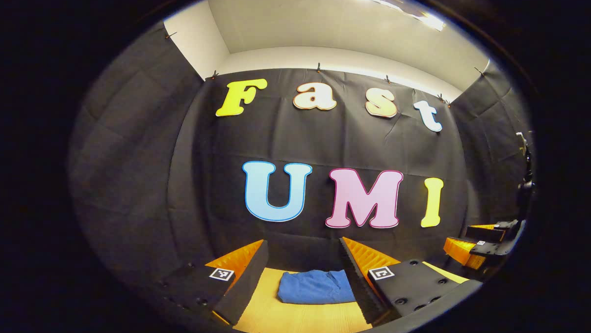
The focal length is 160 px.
3D distance between point (235, 154) and point (224, 115) (centimeters) = 29
point (195, 184) camera distance (centimeters) = 73
depth of point (304, 157) (centimeters) = 69
estimated depth of point (235, 154) (centimeters) = 73
viewer distance to point (182, 196) (centimeters) = 67
point (216, 106) observed depth (centimeters) = 81
point (295, 221) distance from lens (centimeters) = 66
